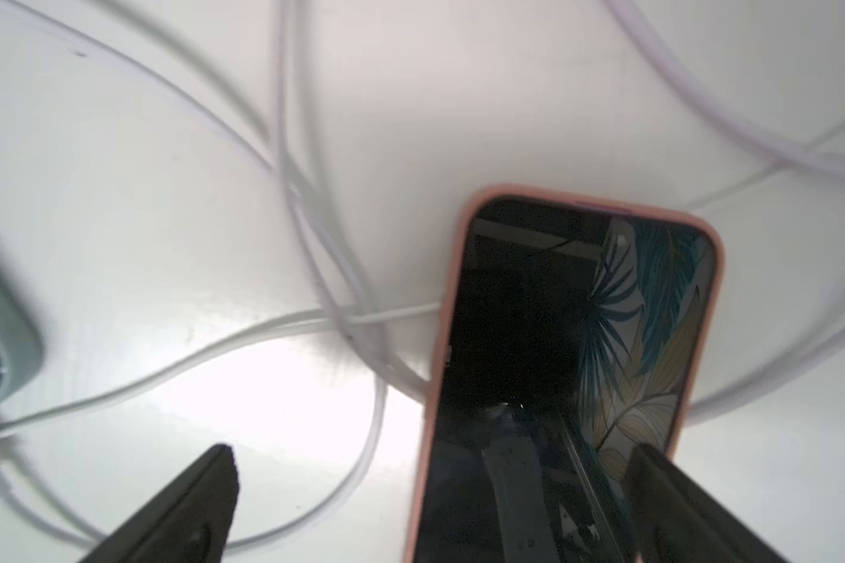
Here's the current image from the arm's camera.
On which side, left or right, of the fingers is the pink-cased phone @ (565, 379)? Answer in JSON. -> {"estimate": "right"}
